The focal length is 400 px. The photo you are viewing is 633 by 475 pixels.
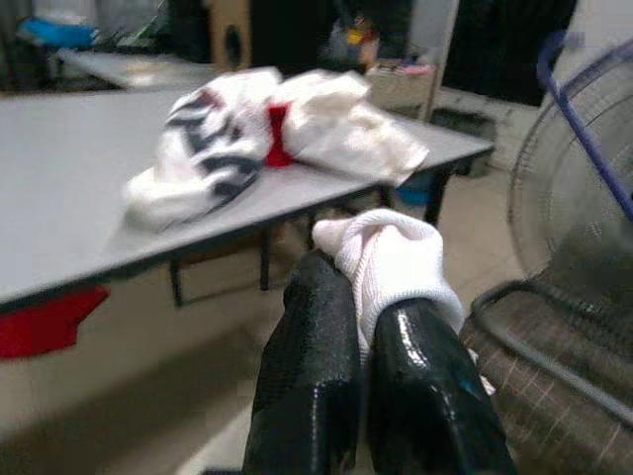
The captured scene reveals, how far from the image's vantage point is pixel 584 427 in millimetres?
572

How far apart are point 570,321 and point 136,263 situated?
768 mm

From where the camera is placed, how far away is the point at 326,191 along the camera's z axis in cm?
47.8

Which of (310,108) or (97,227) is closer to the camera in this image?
(97,227)

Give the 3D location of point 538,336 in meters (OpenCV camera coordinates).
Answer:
(0.393, 0.172, 0.709)

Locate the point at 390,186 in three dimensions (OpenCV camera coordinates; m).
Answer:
(0.095, -0.069, 0.524)

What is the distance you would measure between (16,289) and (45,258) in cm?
4.2

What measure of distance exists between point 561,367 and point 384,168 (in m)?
0.446

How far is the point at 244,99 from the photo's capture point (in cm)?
53.3

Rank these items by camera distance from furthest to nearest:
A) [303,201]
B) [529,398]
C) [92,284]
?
[529,398], [303,201], [92,284]

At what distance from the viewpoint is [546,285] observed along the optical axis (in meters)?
0.808

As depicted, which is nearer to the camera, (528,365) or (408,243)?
(408,243)

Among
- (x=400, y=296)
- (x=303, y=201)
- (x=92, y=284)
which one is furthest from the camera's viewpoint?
(x=303, y=201)

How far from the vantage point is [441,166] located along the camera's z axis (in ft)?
1.928

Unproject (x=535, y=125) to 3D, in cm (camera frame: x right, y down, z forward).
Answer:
(35.7, -18.8, 65.1)

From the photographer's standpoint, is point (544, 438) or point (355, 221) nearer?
point (355, 221)

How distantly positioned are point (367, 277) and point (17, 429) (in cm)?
115.2

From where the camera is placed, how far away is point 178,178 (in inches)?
15.52

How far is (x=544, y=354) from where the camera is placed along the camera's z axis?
2.214ft

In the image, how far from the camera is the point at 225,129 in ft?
1.634

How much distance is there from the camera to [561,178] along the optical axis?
611 mm

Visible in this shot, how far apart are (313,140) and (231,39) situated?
0.823 m

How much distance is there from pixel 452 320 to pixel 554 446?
0.680 metres
